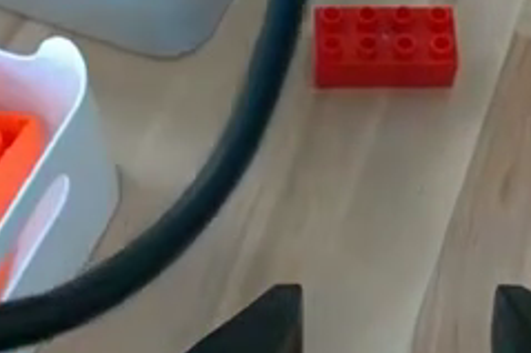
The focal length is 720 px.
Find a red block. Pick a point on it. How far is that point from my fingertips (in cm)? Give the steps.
Where the fingertips would meet: at (409, 323), depth ≈ 11.0 cm
Red block: at (385, 47), depth ≈ 31.8 cm
Forward = object depth − fingertip depth = 31.8 − 11.0 = 20.8 cm
Right of the fingertips ≈ 0.9 cm
Down from the fingertips ≈ -8.5 cm
Total distance = √(forward² + right² + down²) = √(20.8² + 0.9² + (-8.5)²) = 22.5 cm
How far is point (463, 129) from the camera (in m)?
0.321
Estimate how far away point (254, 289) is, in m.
0.290
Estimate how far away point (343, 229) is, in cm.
30.1
